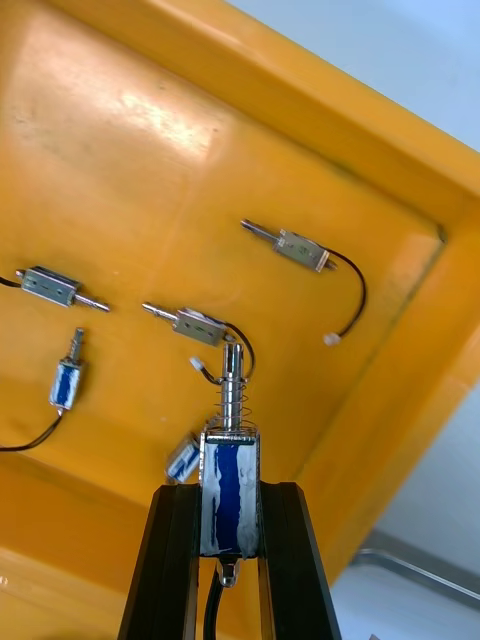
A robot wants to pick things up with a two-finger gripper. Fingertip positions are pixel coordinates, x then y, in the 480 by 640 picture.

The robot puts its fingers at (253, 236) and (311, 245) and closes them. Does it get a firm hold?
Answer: No

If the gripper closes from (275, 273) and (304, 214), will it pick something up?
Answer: Yes

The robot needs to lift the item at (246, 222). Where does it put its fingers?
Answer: [[269, 267], [296, 213]]

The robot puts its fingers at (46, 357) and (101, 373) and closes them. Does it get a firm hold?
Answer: Yes

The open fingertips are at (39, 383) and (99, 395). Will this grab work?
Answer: Yes

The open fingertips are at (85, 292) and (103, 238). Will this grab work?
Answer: No

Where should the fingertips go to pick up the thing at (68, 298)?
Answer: [[48, 310], [64, 257]]

